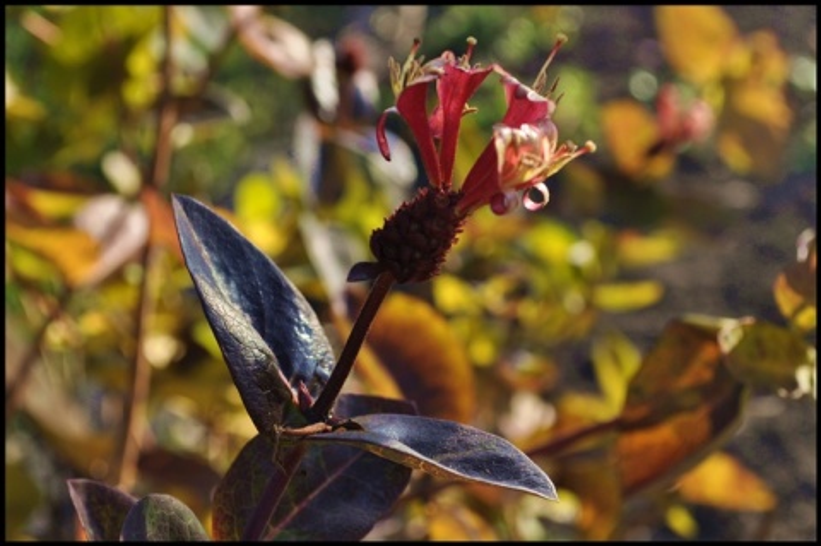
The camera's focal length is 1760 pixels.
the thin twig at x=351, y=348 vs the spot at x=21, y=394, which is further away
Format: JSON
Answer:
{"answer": "spot at x=21, y=394"}
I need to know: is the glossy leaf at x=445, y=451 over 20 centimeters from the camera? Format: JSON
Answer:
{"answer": true}
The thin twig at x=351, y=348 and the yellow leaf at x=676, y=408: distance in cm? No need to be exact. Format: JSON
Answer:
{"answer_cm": 16}
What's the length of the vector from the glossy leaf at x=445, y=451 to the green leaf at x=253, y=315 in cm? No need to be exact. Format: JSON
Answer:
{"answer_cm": 5}
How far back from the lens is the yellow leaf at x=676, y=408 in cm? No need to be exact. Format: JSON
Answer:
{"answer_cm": 45}
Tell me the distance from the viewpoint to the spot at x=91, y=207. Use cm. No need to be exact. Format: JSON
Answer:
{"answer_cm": 60}
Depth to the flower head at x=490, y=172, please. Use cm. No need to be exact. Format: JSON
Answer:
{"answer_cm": 32}
